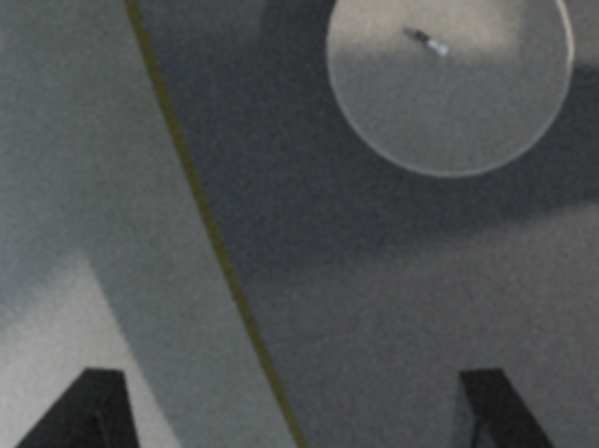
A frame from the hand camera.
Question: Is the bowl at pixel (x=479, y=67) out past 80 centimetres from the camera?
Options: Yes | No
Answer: No

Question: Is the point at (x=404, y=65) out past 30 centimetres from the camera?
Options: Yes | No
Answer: Yes

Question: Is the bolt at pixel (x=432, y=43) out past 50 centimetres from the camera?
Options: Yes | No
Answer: No

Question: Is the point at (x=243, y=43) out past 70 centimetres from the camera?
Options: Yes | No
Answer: No

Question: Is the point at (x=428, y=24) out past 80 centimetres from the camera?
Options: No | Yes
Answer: No

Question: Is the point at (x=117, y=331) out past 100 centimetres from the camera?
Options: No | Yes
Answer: No

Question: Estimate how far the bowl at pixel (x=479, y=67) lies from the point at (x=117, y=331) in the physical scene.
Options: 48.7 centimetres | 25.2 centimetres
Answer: 48.7 centimetres

